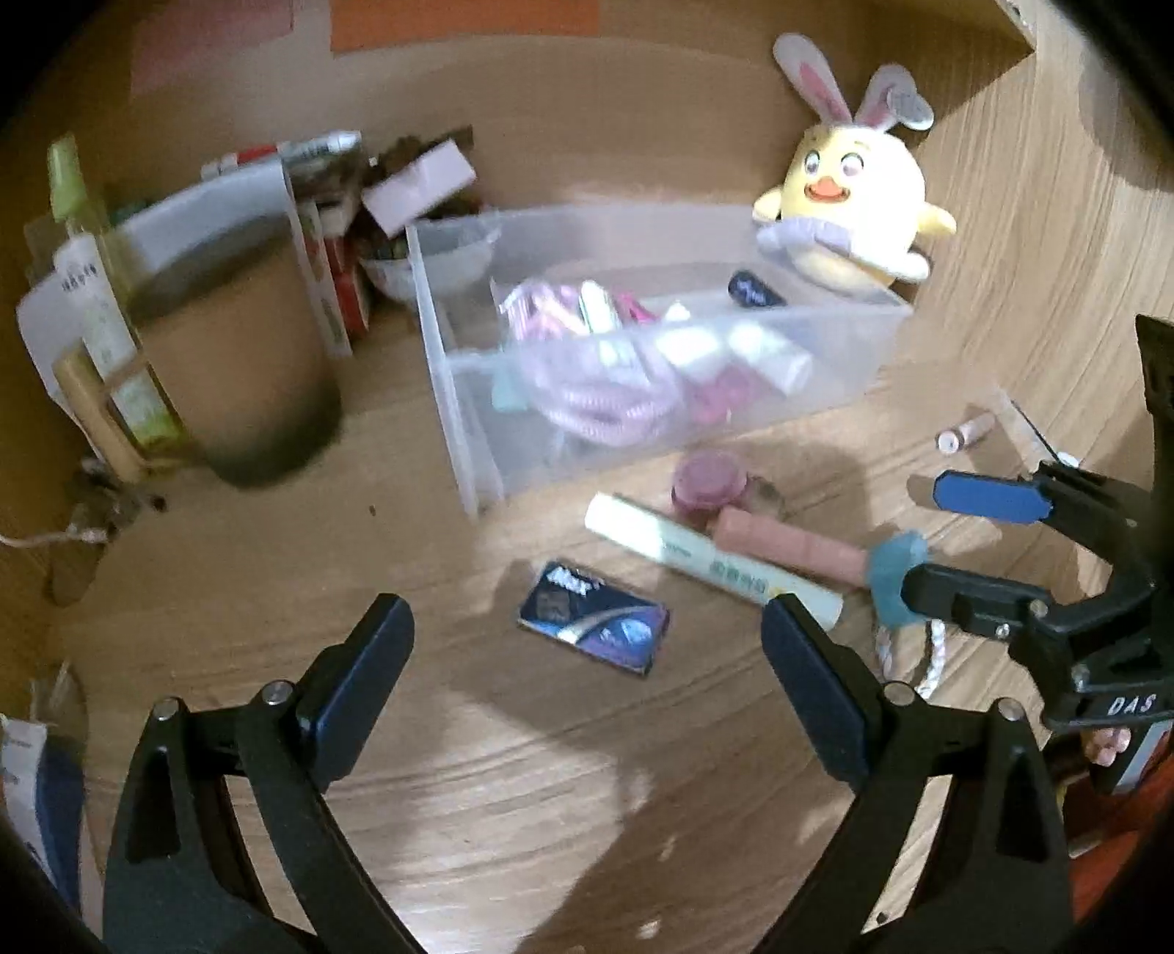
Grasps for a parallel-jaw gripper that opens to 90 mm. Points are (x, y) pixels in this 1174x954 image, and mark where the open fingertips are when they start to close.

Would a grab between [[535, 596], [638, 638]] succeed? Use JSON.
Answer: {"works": false, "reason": "finger_hits_object"}

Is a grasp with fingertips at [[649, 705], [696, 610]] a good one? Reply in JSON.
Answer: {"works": false, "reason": "slips"}

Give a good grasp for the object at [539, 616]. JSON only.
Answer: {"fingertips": [[572, 672], [621, 575]]}

